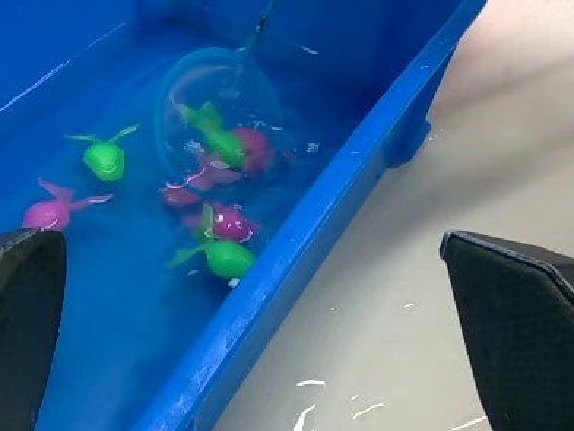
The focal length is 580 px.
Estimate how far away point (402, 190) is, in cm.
29.5
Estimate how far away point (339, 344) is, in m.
0.233
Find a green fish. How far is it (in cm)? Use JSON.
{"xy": [222, 143], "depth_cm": 27.4}
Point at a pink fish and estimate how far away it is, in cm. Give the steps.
Pixel: (230, 224)
Opposite edges: (194, 216), (257, 226)
Size in pixels = √((257 - 194)² + (226 - 216)²) = 64 px
Actual size ≈ 2.9 cm
Depth = focal length × actual size / size in pixels = 580 × 2.9 / 64 = 26.3 cm
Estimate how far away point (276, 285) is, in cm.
17.0
